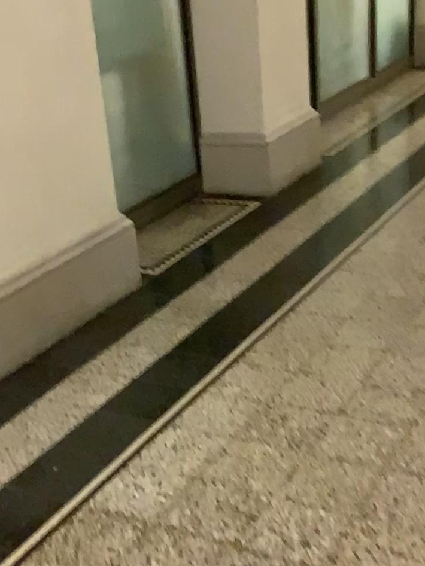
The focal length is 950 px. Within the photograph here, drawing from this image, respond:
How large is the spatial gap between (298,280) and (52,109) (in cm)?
102

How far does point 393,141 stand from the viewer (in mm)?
4984

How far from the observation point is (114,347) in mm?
2982

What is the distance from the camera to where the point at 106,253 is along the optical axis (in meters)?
3.37

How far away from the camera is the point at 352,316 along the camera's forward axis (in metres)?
3.03

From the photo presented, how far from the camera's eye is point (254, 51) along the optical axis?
4440 mm

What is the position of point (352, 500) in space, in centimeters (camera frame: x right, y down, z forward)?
(32, 49, 214)

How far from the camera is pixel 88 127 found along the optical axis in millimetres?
3283

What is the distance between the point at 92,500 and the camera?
2.20 m

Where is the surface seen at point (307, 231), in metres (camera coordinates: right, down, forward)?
(0.38, -0.21, 3.82)

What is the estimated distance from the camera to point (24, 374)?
288cm

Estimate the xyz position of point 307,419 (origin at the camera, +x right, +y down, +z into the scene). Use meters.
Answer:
(0.25, 0.36, 2.48)

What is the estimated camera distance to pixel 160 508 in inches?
84.8
